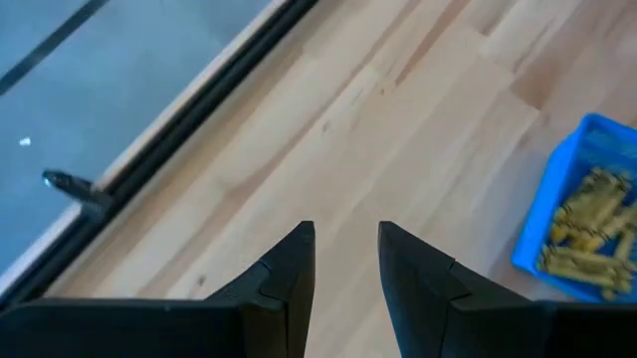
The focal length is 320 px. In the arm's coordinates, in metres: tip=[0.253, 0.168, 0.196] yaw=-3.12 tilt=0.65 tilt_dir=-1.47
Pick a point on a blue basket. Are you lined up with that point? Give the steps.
Blue basket: pixel (600, 145)
Spot straight below the gripper: (344, 266)
Offset right in the picture ≈ 0.237 m
Offset up in the picture ≈ 0.106 m
Picture right, in the arm's axes = (cos(yaw), sin(yaw)) = (cos(-3.12), sin(-3.12)) = (-1.000, -0.022)
Picture up, in the arm's axes = (-sin(yaw), cos(yaw)) = (0.022, -1.000)
Move = offset right × picture right + offset up × picture up = 0.237 × (-1.000, -0.022) + 0.106 × (0.022, -1.000) = (-0.235, -0.111) m
New position = tip + move = (0.253, 0.168) + (-0.235, -0.111) = (0.018, 0.057) m
Length of the move = √((-0.235)² + (-0.111)²) = 0.260 m
Lined up (within 0.02 m)? 0.260 ≥ 0.02, so no
